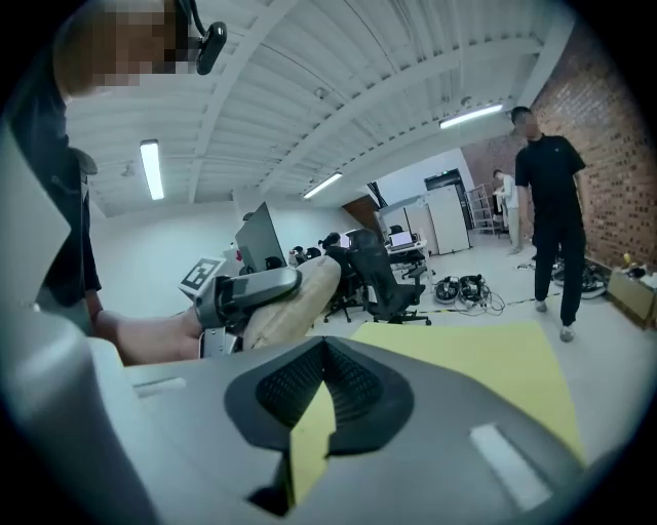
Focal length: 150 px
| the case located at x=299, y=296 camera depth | 0.16 metres |
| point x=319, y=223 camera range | 4.65 metres |
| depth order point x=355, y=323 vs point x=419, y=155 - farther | point x=419, y=155 |
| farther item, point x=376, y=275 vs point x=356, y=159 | point x=356, y=159 |
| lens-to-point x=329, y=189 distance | 4.32 metres |
